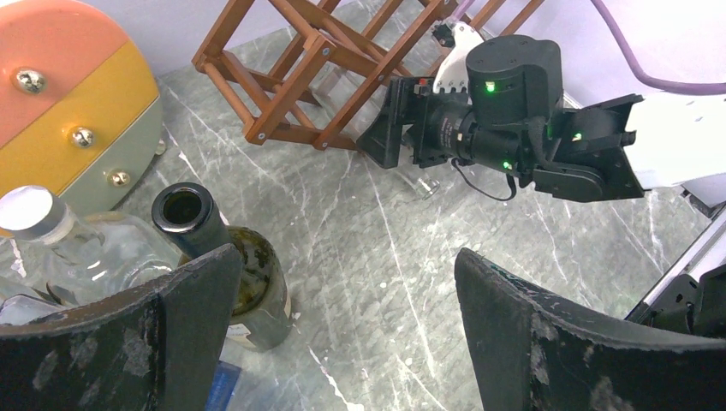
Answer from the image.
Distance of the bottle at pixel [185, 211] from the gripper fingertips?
9.3 centimetres.

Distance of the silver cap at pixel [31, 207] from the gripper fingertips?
22.2 centimetres.

